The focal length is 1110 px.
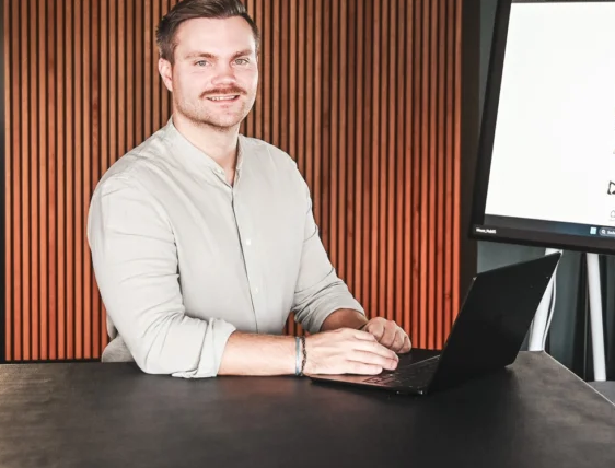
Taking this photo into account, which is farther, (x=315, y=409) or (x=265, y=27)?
(x=265, y=27)

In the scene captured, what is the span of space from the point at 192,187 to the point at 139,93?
3.48m

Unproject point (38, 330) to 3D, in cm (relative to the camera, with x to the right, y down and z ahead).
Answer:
(-146, 52, 619)

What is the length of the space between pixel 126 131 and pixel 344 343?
4182 mm

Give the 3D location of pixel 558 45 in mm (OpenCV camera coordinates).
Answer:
(748, -561, 3244)

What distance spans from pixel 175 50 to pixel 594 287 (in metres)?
1.54

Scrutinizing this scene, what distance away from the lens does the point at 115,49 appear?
19.5ft

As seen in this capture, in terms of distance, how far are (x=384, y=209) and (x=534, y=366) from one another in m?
4.11

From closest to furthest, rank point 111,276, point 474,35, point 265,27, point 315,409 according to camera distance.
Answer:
point 315,409
point 111,276
point 474,35
point 265,27

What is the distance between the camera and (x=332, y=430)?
5.48 ft

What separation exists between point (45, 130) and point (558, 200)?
353cm

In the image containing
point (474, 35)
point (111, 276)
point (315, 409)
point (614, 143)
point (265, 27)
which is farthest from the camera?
point (265, 27)

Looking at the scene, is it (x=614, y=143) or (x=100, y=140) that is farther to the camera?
(x=100, y=140)

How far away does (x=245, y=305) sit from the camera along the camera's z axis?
2656mm

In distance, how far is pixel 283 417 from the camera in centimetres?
174

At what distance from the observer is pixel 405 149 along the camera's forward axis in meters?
6.13

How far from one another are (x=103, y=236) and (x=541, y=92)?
148cm

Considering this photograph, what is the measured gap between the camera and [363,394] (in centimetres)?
189

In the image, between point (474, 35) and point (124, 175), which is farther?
point (474, 35)

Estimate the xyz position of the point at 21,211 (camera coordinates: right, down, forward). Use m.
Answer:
(-1.53, -0.12, 6.06)

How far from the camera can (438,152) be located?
242 inches

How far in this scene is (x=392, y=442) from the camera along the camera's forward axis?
1.60 meters

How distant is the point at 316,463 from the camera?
59.5 inches
